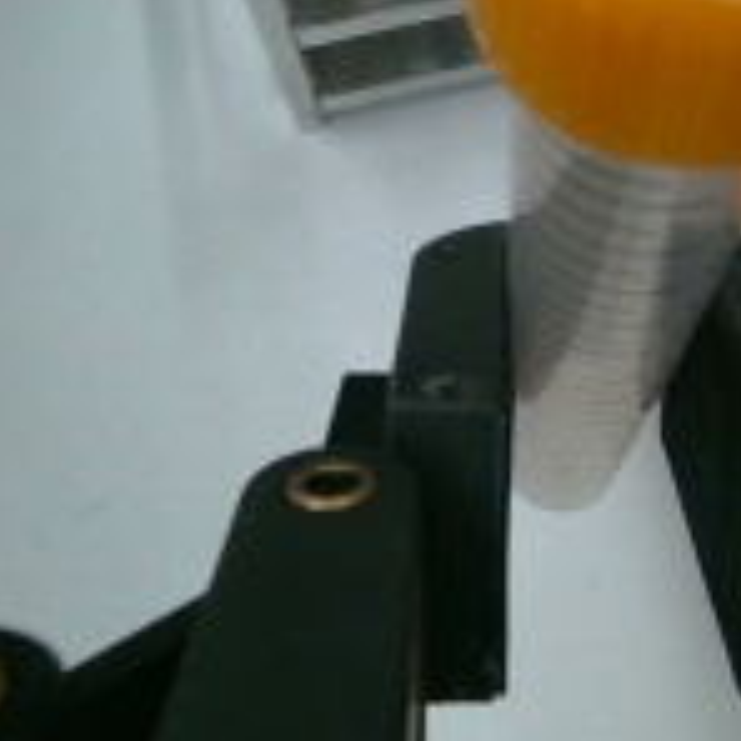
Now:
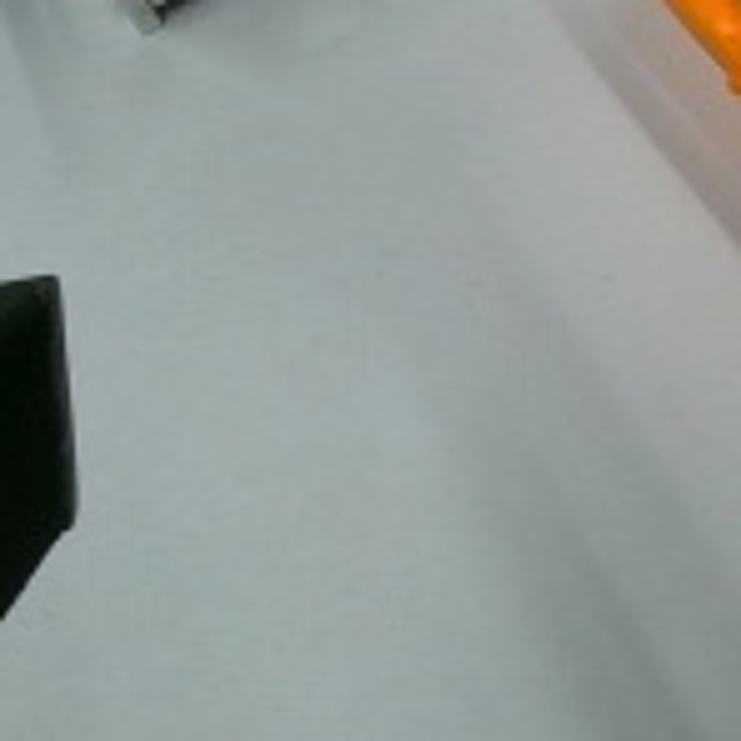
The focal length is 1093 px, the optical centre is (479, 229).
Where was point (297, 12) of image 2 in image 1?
[471, 168]
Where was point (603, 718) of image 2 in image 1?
out of view
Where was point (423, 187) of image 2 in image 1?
hidden
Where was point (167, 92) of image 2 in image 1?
[311, 216]
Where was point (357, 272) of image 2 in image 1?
hidden
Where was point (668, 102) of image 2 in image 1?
out of view
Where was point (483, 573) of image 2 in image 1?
out of view
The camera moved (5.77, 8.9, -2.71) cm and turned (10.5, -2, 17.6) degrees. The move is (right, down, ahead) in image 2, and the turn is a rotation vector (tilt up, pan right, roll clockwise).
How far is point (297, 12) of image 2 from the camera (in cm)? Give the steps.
In image 1: (471, 168)
Lens distortion: small
Without the rotation = (471, 168) rotated by (-10.5, 2, -17.6) degrees = (521, 365)
Shift in y = 365 - 12 = 353 px
Pixels from centre = 365 - 229 = 136 px
Depth = (focal length * move down - pixels from centre * move ahead) / shift = (1093 * 8.9 - 136 * (-2.71)) / 353 = (9727.7 - (-368.56)) / 353 = 10096.26 / 353 = 28.6 cm
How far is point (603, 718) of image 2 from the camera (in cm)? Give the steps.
In image 1: out of view, so can't triangulate
Depth by eye: about 18.6 cm
